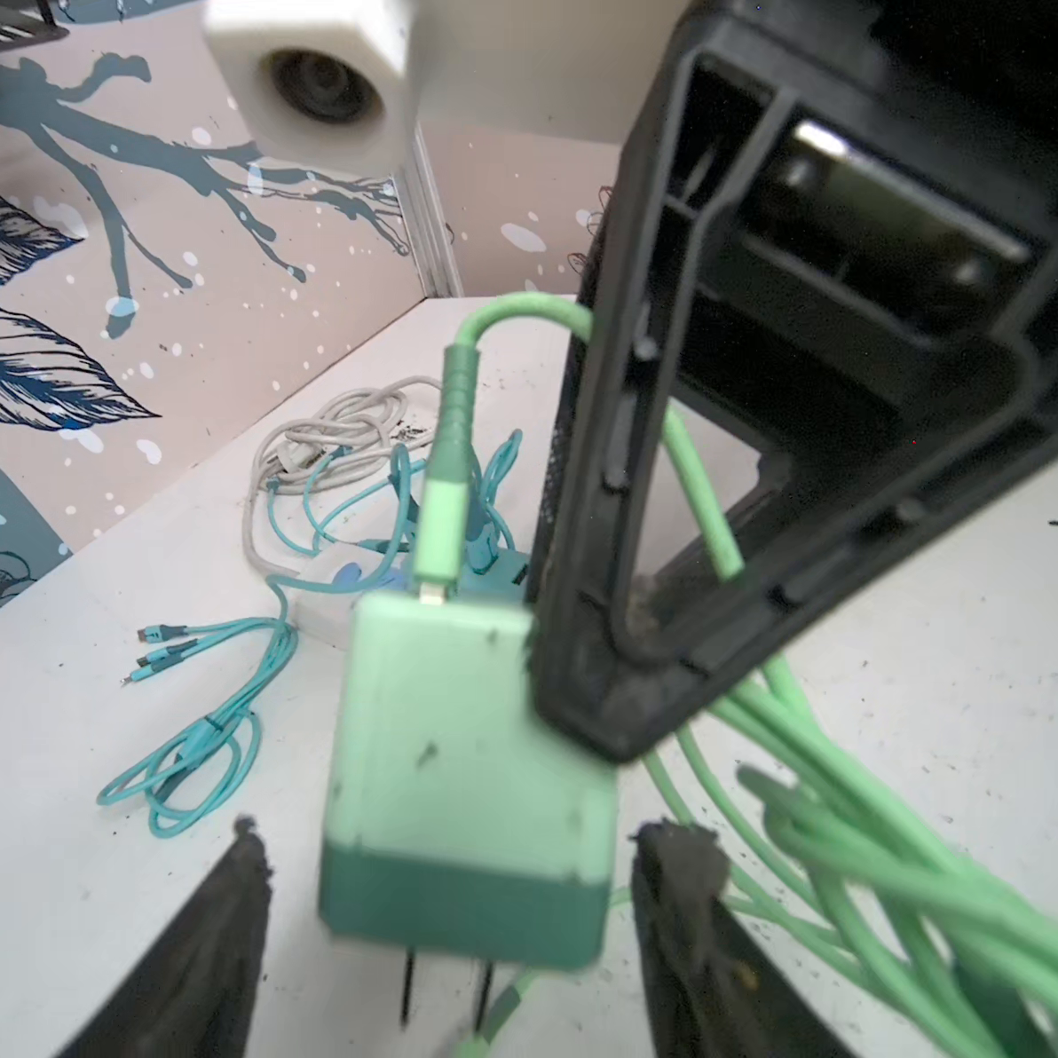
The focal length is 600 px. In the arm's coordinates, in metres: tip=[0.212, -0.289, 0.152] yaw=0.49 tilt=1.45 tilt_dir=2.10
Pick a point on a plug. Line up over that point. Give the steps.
Plug: at (453, 759)
Where the gripper would land: (439, 859)
Offset right in the image: about 0.009 m
Offset up in the image: about 0.001 m
Image right, in the arm's axes = (cos(yaw), sin(yaw)) = (cos(0.49), sin(0.49)) = (0.882, 0.471)
Image up, in the arm's axes = (-sin(yaw), cos(yaw)) = (-0.471, 0.882)
Move = offset right * image right + offset up * image up = 0.009 * (0.882, 0.471) + 0.001 * (-0.471, 0.882) = (0.007, 0.005) m
Target = tip + move = (0.212, -0.289) + (0.007, 0.005) = (0.219, -0.284) m
Length of the move = sqrt(0.007^2 + 0.005^2) = 0.009 m
Lined up before the move (within 0.02 m)? 0.009 < 0.02, so yes
